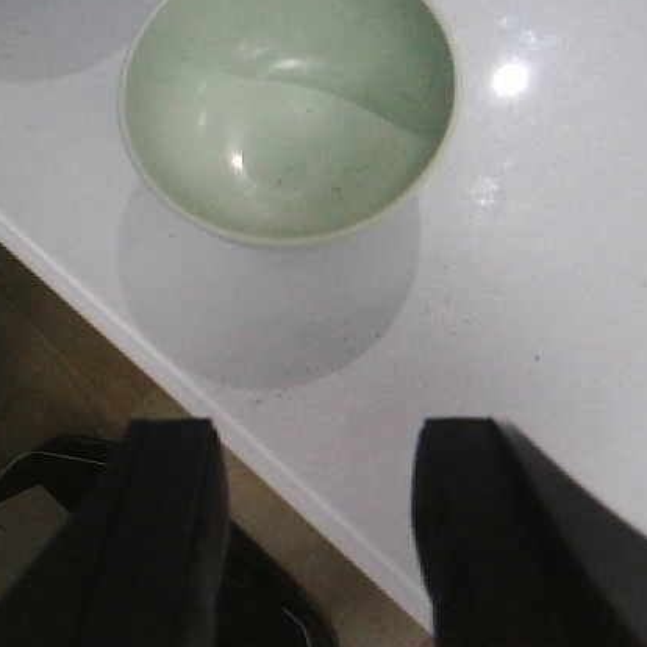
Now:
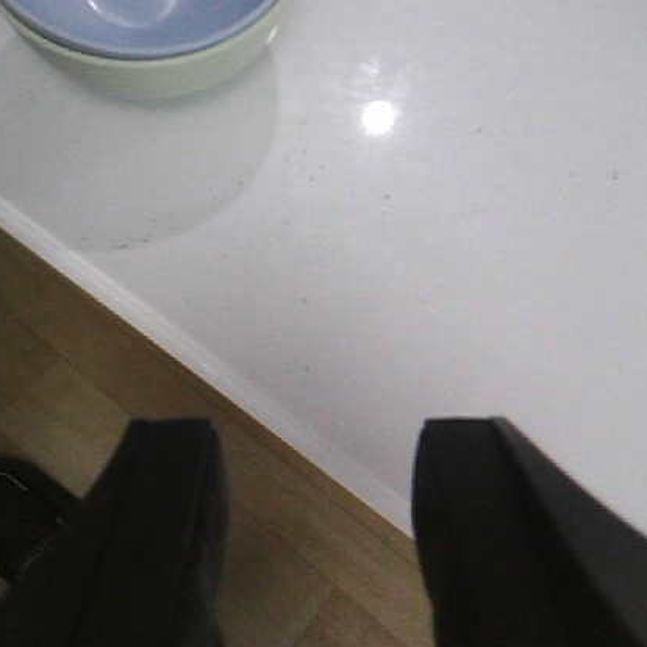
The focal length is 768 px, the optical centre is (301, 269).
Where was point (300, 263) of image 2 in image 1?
hidden
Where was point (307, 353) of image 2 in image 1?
hidden
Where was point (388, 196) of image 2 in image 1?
[534, 356]
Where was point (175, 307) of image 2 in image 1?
[309, 469]
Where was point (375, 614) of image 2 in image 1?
hidden
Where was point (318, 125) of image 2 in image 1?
[460, 272]
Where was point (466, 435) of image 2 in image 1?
on the gripper
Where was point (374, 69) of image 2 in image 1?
[524, 208]
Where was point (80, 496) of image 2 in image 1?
hidden
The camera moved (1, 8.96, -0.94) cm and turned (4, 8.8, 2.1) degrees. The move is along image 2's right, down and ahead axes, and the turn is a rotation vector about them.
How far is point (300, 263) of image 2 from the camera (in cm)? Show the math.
Same point in image 1: hidden, so can't triangulate
Depth: about 32.8 cm
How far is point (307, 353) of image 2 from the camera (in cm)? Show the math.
Same point in image 1: hidden, so can't triangulate
Depth: about 31.3 cm
